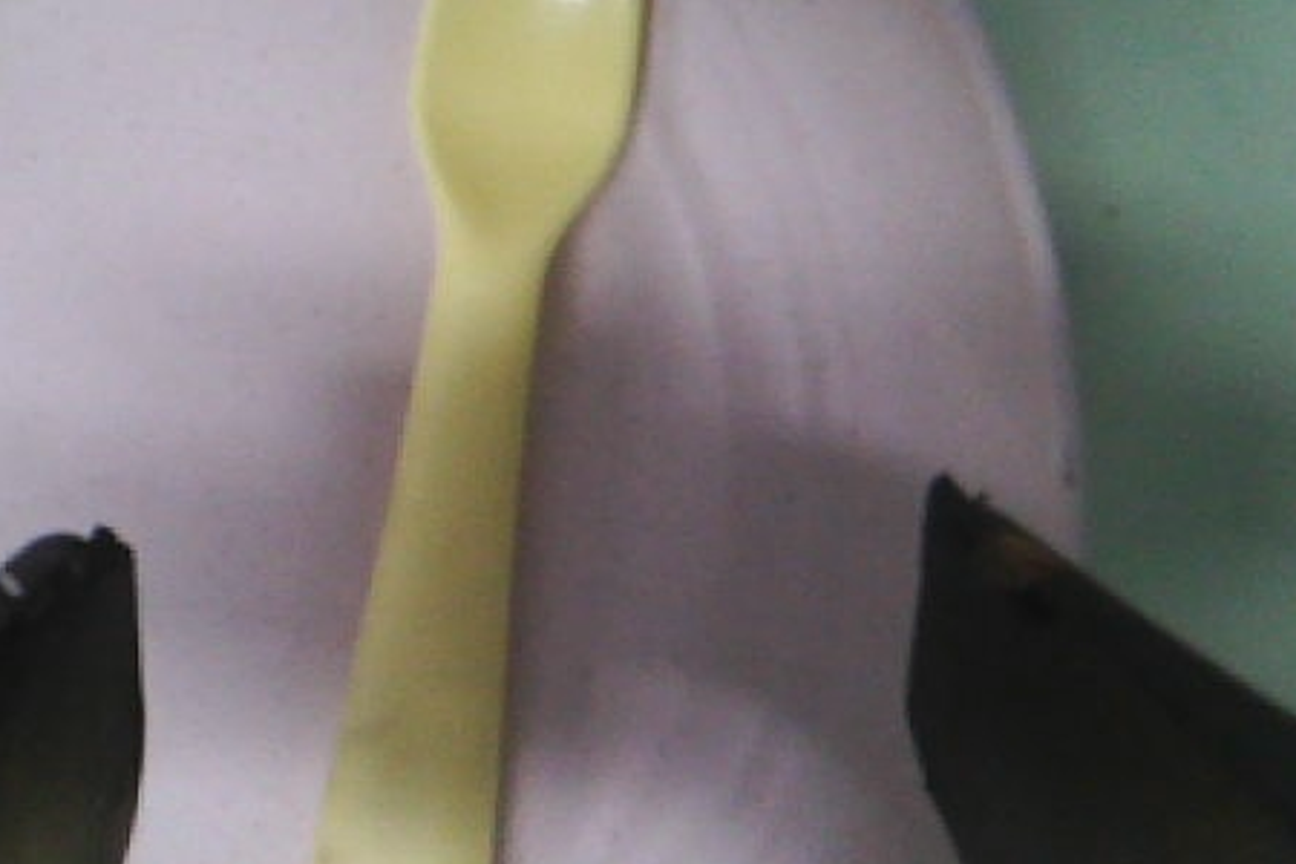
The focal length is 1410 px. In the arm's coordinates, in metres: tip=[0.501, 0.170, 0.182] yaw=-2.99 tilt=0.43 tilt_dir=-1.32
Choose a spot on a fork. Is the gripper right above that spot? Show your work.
Fork: at (493, 364)
Going straight down, the gripper lands at: (540, 537)
Gap right in the picture ≈ -0.004 m
Gap up in the picture ≈ 0.021 m
Picture right, in the arm's axes = (cos(yaw), sin(yaw)) = (cos(-2.99), sin(-2.99)) = (-0.989, -0.151)
Picture up, in the arm's axes = (-sin(yaw), cos(yaw)) = (0.151, -0.989)
Move = gap right × picture right + gap up × picture up = -0.004 × (-0.989, -0.151) + 0.021 × (0.151, -0.989) = (0.007, -0.020) m
Target = tip + move = (0.501, 0.170) + (0.007, -0.020) = (0.508, 0.150) m
Length of the move = √(0.007² + (-0.020)²) = 0.021 m
Lined up (within 0.02 m)? 0.021 ≥ 0.02, so no
